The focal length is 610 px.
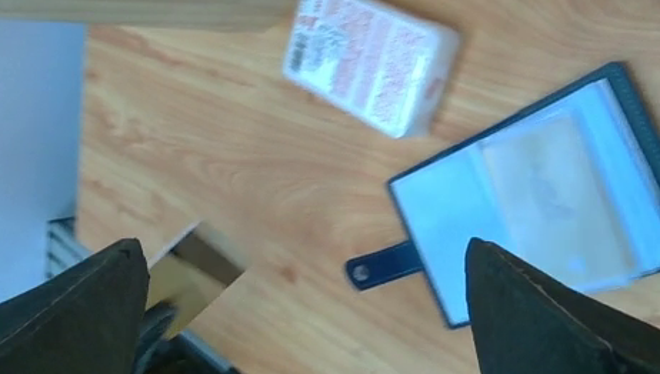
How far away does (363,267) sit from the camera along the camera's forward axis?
0.424 m

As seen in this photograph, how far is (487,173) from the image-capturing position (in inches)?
13.90

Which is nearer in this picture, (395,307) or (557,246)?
(557,246)

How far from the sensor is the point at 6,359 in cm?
7.9

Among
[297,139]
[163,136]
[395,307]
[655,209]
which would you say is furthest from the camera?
[163,136]

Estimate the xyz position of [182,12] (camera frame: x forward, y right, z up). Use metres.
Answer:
(0.392, -0.096, 0.114)

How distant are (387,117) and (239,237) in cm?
20.6

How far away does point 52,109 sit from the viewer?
705 millimetres

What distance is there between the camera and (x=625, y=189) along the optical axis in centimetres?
30.5

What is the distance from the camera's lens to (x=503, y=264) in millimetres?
120

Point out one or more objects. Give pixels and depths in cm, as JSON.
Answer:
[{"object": "short strap", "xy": [380, 264], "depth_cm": 41.4}]

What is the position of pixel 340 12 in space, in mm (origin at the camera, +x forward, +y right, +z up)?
(383, 6, 110)

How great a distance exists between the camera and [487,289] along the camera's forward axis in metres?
0.128

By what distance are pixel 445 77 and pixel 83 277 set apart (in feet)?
0.949

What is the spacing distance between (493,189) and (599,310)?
259mm

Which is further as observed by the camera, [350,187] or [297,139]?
[297,139]

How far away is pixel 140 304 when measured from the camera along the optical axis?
142mm

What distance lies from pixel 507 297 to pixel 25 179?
0.717 metres
